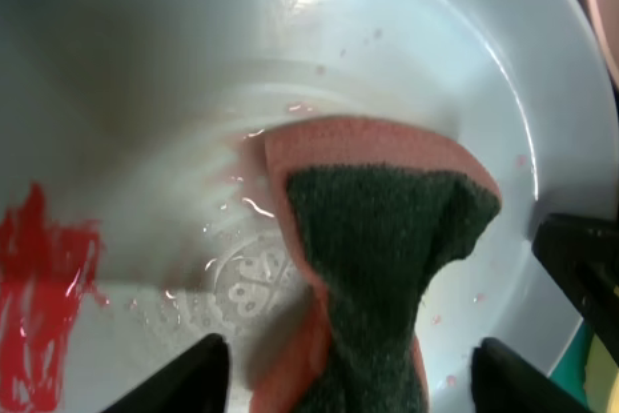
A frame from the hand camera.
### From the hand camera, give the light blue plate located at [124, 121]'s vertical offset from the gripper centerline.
4.9 centimeters up

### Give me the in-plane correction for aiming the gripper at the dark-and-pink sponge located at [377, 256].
0.6 centimeters to the right, 2.6 centimeters up

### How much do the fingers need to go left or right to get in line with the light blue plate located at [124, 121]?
4.5 centimeters to the left

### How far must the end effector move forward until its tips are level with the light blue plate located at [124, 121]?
1.5 centimeters

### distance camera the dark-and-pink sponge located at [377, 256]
8.3 centimeters

